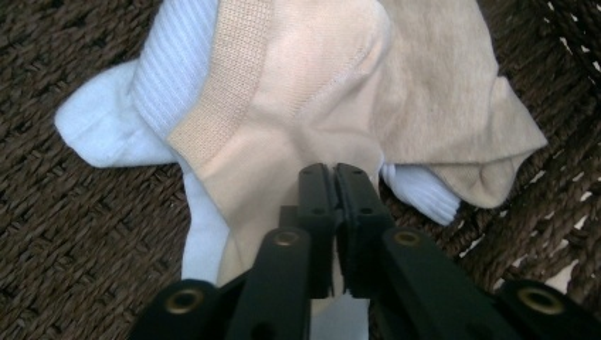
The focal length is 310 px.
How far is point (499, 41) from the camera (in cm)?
17.4
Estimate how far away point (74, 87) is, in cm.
13.3
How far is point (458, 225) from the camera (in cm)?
16.7
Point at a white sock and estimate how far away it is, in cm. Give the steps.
Pixel: (418, 187)
Edge pixels: (410, 204), (430, 173)
Span in the image = sqrt((430 - 410)**2 + (204 - 173)**2) = 37 px
True span ~ 1.8 cm
Depth = focal length * true span / span in the image = 310 * 1.8 / 37 = 15.1 cm
